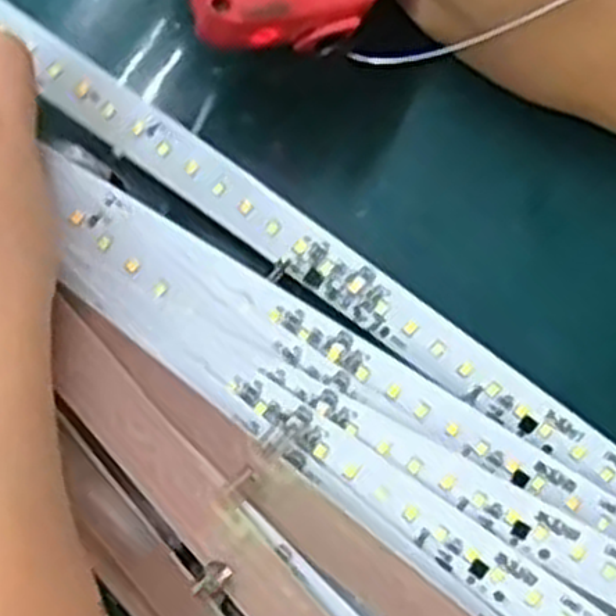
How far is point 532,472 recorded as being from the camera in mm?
303

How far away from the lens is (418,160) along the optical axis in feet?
1.090

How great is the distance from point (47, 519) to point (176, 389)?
61mm

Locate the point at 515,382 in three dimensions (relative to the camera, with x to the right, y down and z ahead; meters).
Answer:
(0.060, 0.021, 0.308)

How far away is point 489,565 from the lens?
11.40 inches

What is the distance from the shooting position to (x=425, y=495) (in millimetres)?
291

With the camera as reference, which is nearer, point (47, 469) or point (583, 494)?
point (47, 469)

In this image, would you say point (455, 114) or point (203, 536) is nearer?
point (203, 536)

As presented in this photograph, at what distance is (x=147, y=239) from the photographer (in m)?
0.294

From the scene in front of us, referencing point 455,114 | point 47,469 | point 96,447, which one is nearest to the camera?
point 47,469

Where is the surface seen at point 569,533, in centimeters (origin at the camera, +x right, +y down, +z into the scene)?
(7.1, 6.2, 29.1)

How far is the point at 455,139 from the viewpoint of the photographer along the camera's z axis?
33.2cm

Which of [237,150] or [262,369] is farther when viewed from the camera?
[237,150]

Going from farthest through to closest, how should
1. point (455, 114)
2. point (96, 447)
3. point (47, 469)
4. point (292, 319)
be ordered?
point (455, 114), point (292, 319), point (96, 447), point (47, 469)

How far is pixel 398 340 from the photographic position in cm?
31.3

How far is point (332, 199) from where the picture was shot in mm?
333

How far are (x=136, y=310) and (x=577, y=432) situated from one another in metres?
0.130

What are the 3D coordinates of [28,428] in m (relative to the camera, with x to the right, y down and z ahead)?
(-0.060, 0.026, 0.227)

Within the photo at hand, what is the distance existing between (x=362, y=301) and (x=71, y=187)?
0.295 feet

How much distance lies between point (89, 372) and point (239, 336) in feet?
0.140

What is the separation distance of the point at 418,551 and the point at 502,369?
0.190ft

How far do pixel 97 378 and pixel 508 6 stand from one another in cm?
15.1

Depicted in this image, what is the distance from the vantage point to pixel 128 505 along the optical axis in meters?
0.270
